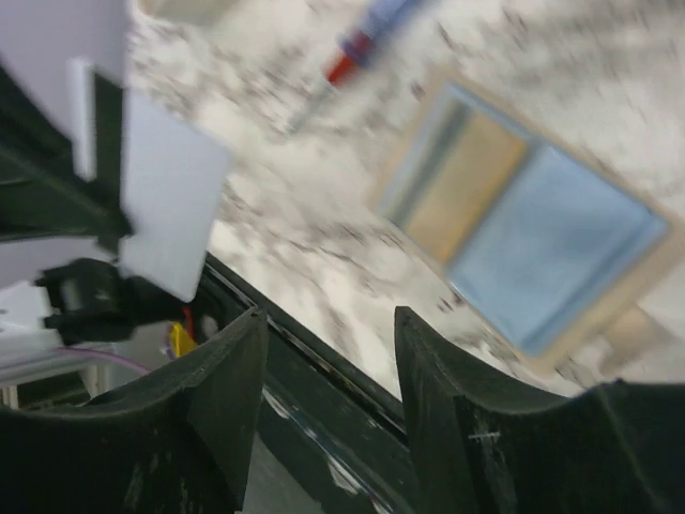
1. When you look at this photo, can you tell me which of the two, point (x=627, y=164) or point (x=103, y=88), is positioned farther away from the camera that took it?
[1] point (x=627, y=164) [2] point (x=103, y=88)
1
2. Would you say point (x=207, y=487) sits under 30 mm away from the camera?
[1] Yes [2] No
2
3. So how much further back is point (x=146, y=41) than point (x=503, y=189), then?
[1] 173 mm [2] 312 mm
2
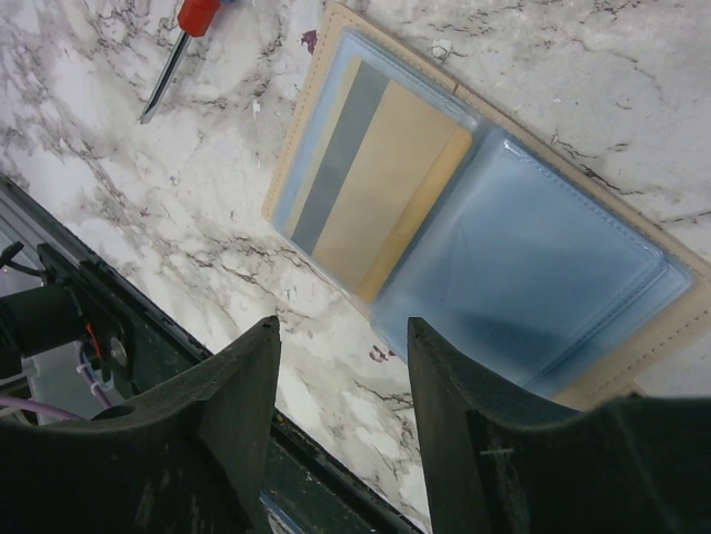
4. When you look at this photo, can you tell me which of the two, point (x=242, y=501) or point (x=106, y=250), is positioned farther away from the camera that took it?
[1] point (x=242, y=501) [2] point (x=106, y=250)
2
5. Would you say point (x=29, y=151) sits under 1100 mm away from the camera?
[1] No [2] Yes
2
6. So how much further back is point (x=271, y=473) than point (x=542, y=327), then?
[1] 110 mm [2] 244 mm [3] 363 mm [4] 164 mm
4
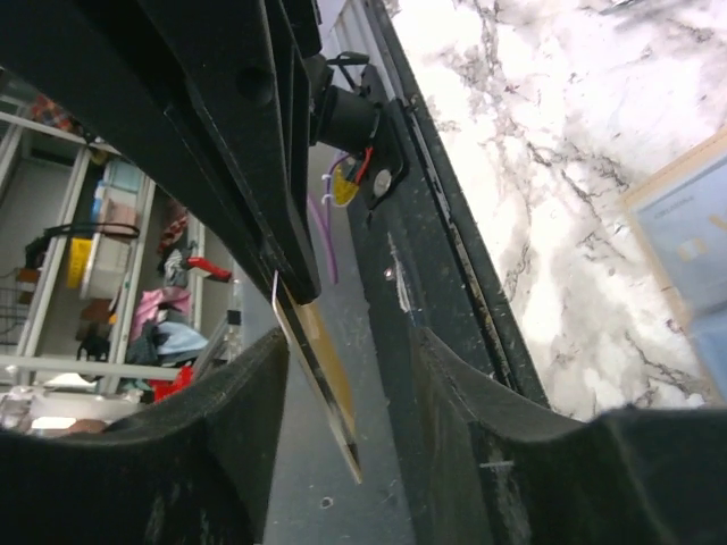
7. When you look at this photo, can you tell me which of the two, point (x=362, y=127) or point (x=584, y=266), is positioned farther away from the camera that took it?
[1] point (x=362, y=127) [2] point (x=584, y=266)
1
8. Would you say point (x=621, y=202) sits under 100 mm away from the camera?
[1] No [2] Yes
1
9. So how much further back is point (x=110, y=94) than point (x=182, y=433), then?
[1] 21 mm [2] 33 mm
1
